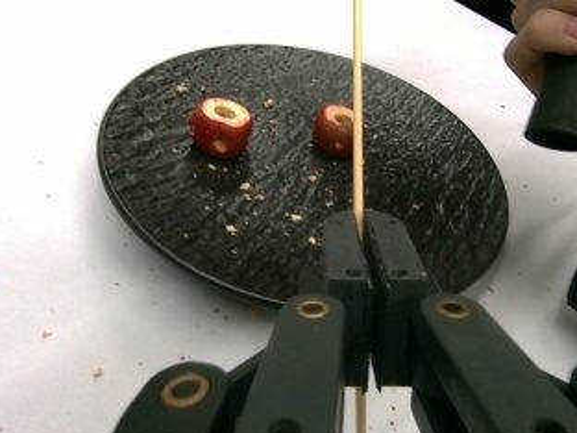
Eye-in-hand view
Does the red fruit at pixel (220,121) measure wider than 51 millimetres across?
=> No.
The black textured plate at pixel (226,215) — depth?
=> About 175 millimetres.
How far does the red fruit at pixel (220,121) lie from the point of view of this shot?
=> About 191 millimetres.
